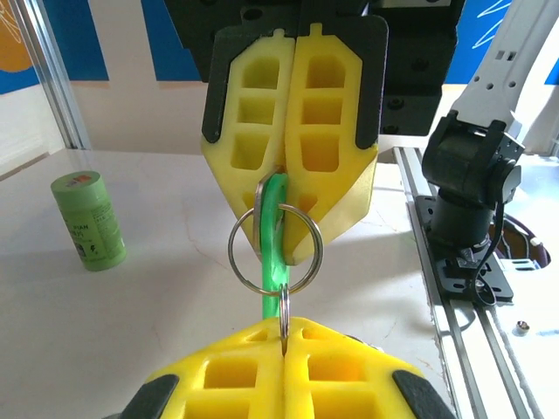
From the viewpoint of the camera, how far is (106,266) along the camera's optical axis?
0.40m

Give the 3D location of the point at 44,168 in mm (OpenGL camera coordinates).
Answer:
(-456, 78, -660)

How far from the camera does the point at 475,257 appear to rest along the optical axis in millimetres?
385

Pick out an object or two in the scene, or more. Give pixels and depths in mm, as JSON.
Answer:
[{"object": "green key", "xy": [272, 261], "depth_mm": 94}]

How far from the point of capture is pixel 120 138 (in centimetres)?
80.2

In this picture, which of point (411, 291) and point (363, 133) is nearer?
point (363, 133)

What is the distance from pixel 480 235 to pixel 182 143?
623 millimetres

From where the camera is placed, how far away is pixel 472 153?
0.33 m

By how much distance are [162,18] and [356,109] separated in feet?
2.29

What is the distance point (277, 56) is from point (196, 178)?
520 millimetres

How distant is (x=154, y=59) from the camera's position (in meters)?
0.69

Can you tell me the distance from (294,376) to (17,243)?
523mm

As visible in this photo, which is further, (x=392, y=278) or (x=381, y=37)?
(x=392, y=278)

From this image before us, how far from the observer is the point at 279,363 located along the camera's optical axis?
0.227 ft

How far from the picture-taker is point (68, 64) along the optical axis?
0.73 m

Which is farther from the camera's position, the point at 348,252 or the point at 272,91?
the point at 348,252

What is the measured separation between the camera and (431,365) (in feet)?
0.94

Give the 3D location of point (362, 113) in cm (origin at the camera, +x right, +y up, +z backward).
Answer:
(2.2, 2.5, -9.2)
